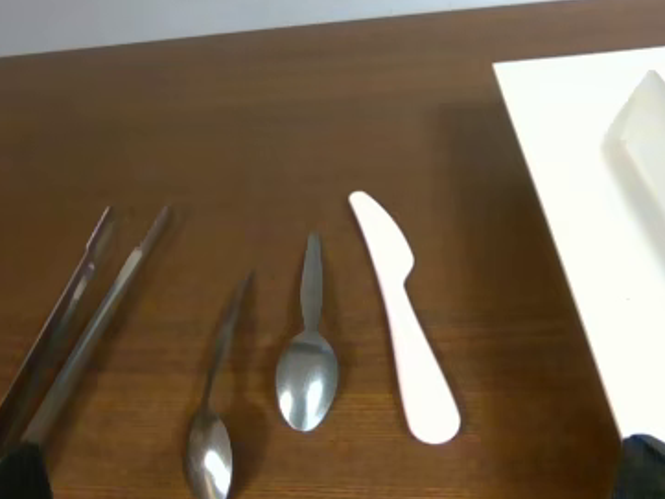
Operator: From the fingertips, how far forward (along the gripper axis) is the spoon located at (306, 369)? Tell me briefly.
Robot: 5.9 inches forward.
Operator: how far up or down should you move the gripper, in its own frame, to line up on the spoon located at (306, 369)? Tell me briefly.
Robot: Move 3.6 inches down.
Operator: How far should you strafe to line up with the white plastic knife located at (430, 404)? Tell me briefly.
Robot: 1.7 inches right or so.
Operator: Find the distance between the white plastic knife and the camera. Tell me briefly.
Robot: Approximately 10.3 inches.
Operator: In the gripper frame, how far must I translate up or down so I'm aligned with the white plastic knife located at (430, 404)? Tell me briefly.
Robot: Shift 4.0 inches down.
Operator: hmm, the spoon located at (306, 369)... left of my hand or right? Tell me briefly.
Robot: I'm going with left.
